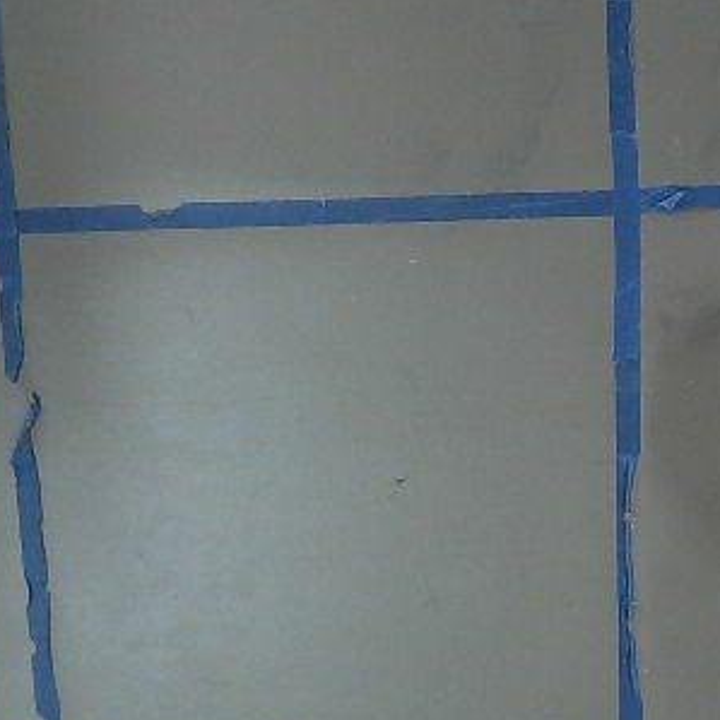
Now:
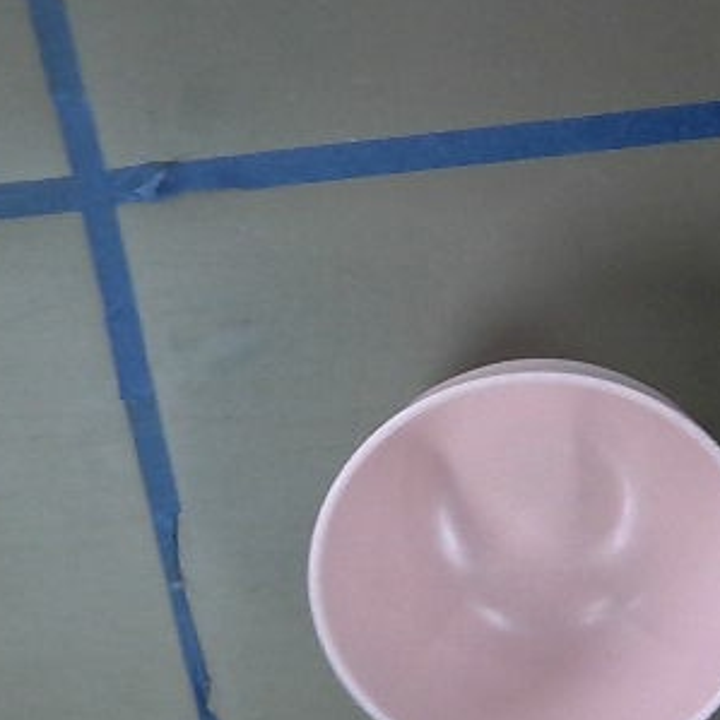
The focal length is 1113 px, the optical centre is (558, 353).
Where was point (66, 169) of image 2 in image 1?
[610, 185]
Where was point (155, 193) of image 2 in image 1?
[672, 207]
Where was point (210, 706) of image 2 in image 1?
[630, 627]
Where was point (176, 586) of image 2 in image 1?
[625, 517]
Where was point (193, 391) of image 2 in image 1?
[668, 359]
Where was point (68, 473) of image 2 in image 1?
[559, 417]
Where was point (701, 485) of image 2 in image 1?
out of view
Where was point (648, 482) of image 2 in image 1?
out of view
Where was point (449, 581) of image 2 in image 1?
out of view
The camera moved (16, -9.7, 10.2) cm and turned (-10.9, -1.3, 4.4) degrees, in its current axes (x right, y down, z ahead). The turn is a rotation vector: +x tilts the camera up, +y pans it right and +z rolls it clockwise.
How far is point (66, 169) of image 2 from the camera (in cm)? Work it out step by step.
In image 1: (610, 185)
Lens distortion: small
Corrected for the turn = (610, 185) rotated by (10.9, 1.3, -4.4) degrees = (616, -46)
Disparity in x = 616 − 66 = 550 px
Pixels from centre = 616 − 558 = 58 px
Depth = (focal length × move right − pixels from centre × move ahead) / disparity = (1113 × 16 − 58 × 10.2) / 550 = (17808 − 591.6) / 550 = 17216.4 / 550 = 31.3 cm
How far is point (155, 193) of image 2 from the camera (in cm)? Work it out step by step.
In image 1: (672, 207)
Lens distortion: small
Corrected for the turn = (672, 207) rotated by (10.9, 1.3, -4.4) degrees = (683, -27)
Disparity in x = 683 − 155 = 528 px
Pixels from centre = 683 − 558 = 125 px
Depth = (focal length × move right − pixels from centre × move ahead) / disparity = (1113 × 16 − 125 × 10.2) / 528 = (17808 − 1275) / 528 = 16533 / 528 = 31.3 cm
